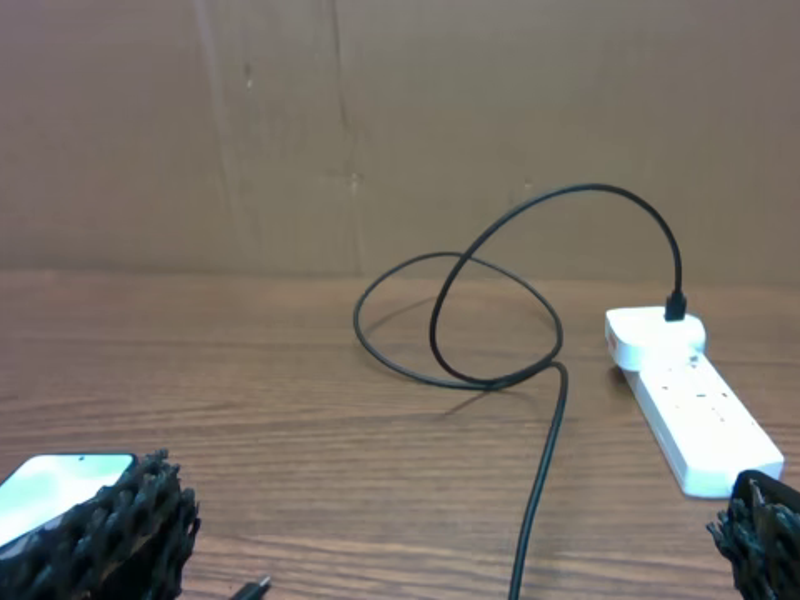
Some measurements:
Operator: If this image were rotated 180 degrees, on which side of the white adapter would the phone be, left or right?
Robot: Right.
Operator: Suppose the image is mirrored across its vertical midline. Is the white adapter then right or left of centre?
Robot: Left.
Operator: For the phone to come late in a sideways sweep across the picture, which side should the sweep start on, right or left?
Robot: Right.
